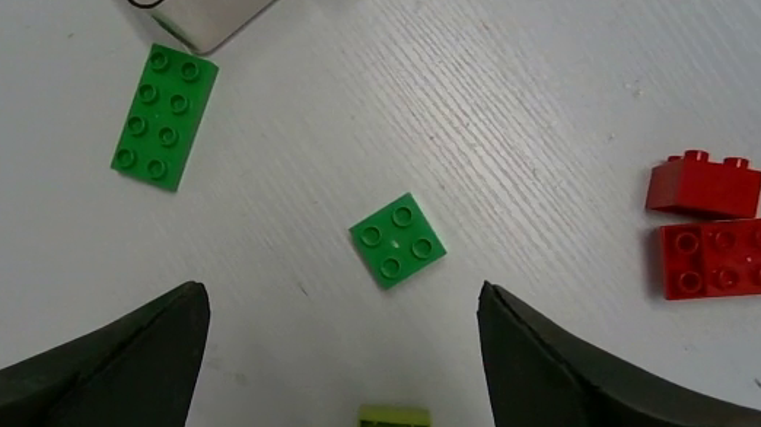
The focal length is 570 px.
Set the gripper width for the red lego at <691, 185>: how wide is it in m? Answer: 0.022 meters
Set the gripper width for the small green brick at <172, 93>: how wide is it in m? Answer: 0.033 meters
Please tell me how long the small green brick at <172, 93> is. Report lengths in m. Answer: 0.062 meters
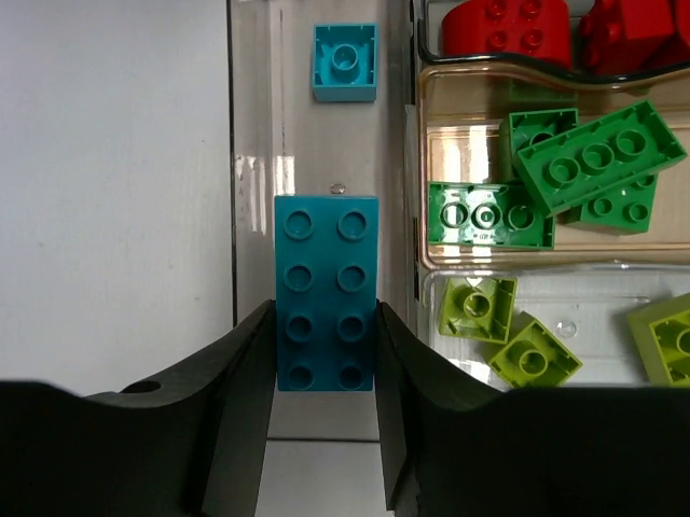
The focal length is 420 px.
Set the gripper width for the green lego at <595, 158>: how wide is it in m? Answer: 0.031 meters
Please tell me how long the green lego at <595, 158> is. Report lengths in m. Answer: 0.065 meters
